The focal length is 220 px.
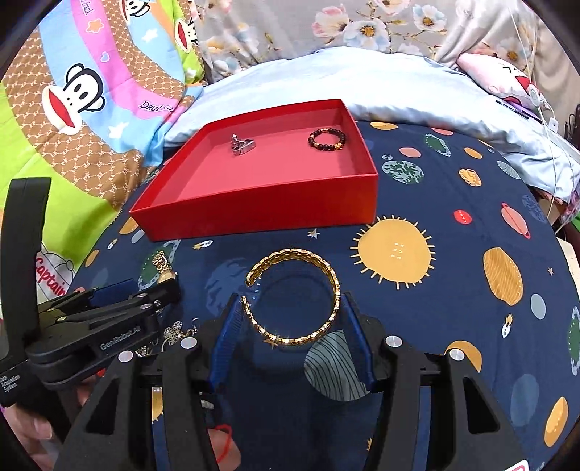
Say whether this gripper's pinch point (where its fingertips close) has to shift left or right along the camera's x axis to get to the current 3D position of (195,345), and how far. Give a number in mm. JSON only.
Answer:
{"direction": "left", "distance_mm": 37}

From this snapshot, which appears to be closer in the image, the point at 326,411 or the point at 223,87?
the point at 326,411

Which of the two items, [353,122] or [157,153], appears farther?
[157,153]

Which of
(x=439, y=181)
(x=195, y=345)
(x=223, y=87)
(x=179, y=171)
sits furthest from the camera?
(x=223, y=87)

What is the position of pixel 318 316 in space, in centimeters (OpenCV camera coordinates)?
(1.9, 4.8, 14.5)

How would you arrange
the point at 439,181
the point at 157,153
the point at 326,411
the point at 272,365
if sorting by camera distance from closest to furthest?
the point at 326,411, the point at 272,365, the point at 439,181, the point at 157,153

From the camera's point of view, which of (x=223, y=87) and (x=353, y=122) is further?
(x=223, y=87)

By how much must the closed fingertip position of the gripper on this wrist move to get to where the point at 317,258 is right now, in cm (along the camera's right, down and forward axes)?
(1.5, -2.8, 0.7)

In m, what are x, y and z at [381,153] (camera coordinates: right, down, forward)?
(0.118, -0.118, 0.258)

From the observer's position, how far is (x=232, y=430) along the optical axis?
102mm

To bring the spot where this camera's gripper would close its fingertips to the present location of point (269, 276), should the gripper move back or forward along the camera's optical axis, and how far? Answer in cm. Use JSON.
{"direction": "forward", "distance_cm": 4.3}

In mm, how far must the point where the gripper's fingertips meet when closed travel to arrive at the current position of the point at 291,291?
32

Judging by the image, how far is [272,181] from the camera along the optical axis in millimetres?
252

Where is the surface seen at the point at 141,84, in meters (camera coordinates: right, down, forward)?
(-0.457, -0.487, 0.439)

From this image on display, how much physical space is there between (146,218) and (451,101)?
0.583 meters

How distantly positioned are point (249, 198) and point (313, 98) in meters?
0.306

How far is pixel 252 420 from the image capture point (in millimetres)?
106

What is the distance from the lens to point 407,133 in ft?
0.936

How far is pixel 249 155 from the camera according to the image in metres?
0.313

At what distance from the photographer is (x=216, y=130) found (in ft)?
1.140

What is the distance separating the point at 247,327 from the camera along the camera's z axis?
0.149m

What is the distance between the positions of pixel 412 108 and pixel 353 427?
16.71 inches

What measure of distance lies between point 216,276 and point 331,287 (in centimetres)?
9.5

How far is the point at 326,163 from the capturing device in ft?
0.847

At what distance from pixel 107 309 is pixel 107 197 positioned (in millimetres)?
340

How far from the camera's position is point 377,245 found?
6.71 inches

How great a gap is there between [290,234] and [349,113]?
17.4cm
